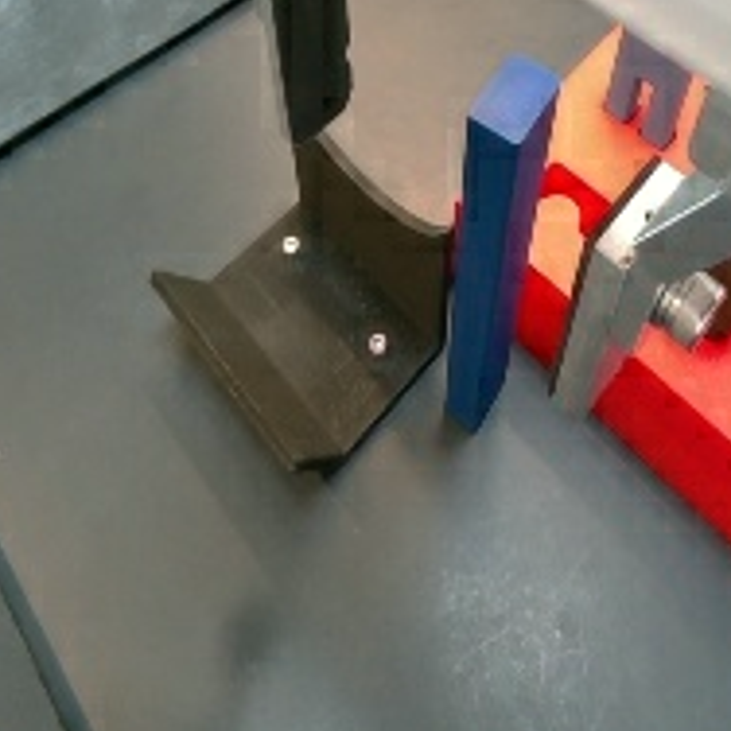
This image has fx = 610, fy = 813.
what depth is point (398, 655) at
27.7 cm
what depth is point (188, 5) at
46.6 cm
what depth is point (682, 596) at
27.9 cm
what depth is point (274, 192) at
40.0 cm
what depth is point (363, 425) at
31.8 cm
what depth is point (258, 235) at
38.5 cm
